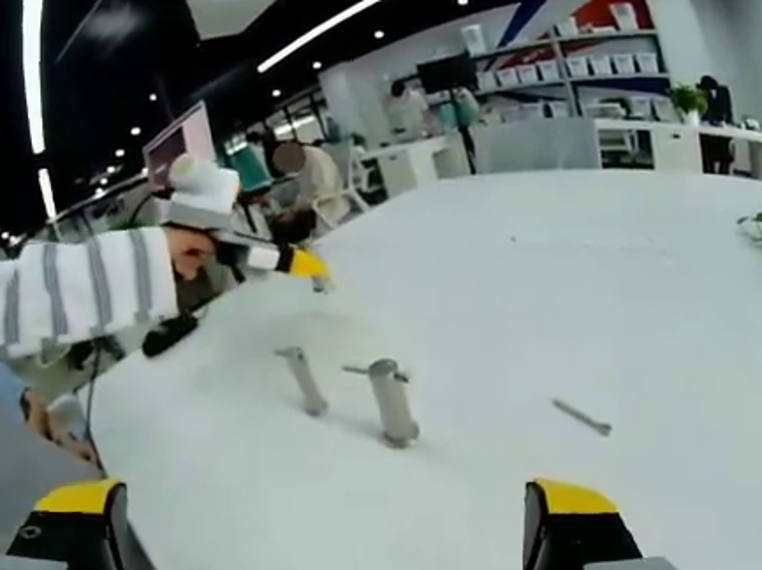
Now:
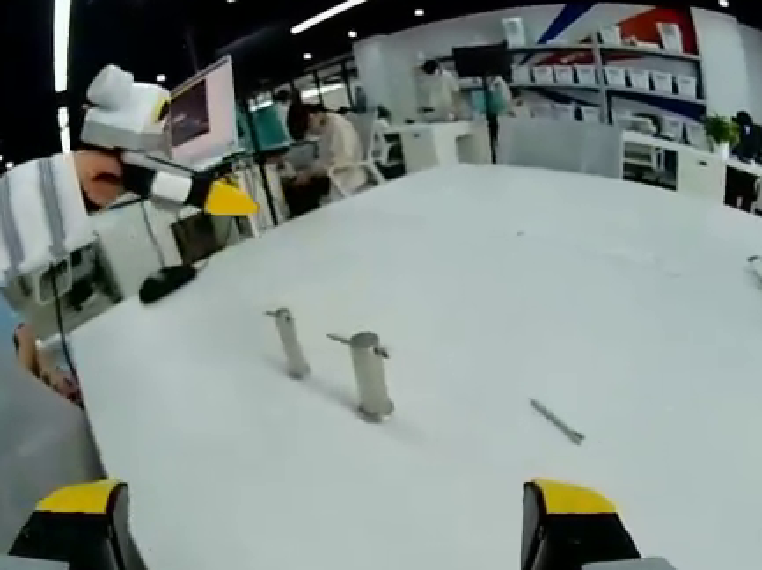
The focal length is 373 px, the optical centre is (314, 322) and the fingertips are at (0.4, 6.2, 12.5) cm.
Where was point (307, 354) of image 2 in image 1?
[323, 389]
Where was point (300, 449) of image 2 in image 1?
[329, 484]
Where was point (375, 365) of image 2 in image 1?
[396, 391]
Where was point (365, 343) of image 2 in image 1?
[383, 371]
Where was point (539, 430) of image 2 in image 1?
[563, 426]
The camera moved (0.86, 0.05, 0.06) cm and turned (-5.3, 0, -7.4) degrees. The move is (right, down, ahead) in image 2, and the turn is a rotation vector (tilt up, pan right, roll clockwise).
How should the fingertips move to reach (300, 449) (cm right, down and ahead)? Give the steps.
Same point in image 1: (329, 484)
Lens distortion: too large to triangulate
Estimated depth: about 24.9 cm
Right of the camera: about -1.0 cm
Down from the camera: about 8.9 cm
From the fingertips = (right, down, depth) - fingertips = (-1.0, 8.9, 24.9) - (0.4, 6.2, 12.5) = (-1.4, 2.7, 12.4) cm
Would closing now pinch that exact spot? no
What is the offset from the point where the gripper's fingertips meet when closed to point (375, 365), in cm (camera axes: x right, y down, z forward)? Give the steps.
Same point in image 1: (396, 391)
Lens distortion: too large to triangulate
Estimated depth: about 23.3 cm
Right of the camera = (x - centre x) * depth / focal length = (375 - 314) * 23.3 / 373 = 3.8 cm
Down from the camera = (y - centre y) * depth / focal length = (365 - 322) * 23.3 / 373 = 2.7 cm
From the fingertips = (right, down, depth) - fingertips = (3.8, 2.7, 23.3) - (0.4, 6.2, 12.5) = (3.4, -3.5, 10.8) cm
Would closing now pinch that exact spot? no
